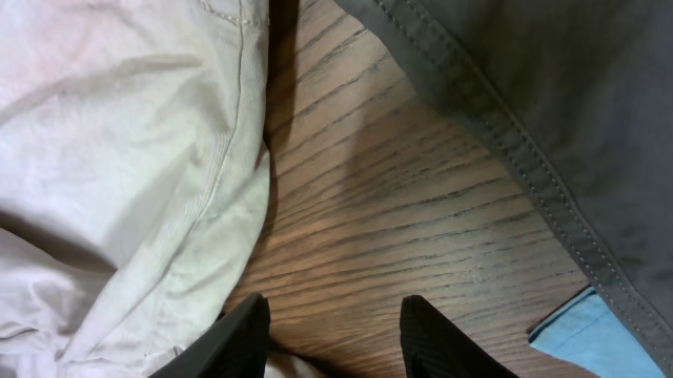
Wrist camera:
Is the cloth near column 134, row 158 inside 6 centimeters of the manipulator's finger tips? -> nope
